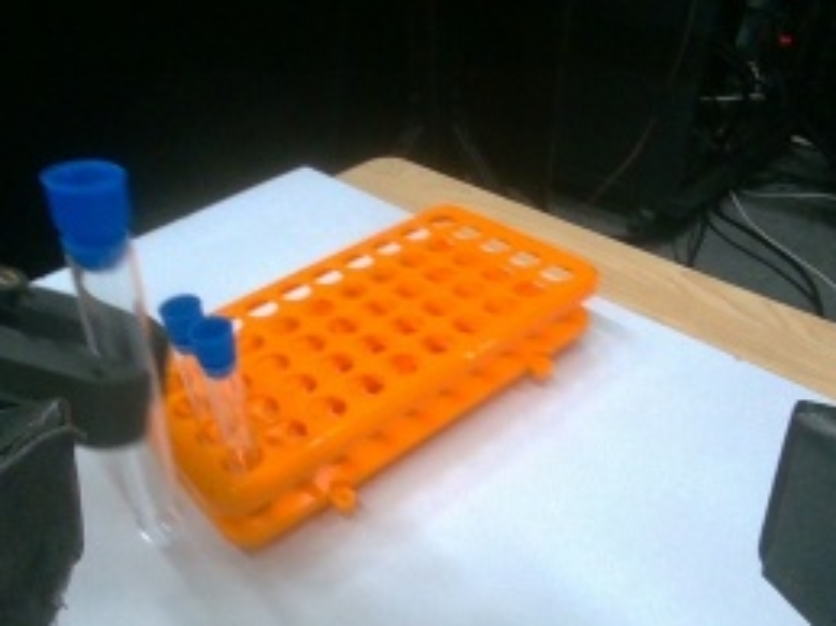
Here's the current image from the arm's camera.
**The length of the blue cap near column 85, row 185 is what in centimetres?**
Around 2.2 cm

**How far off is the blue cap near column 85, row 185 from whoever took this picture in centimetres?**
Around 14.2 cm

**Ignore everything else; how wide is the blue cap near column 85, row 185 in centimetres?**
Around 1.5 cm

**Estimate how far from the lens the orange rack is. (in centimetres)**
Around 35.1 cm

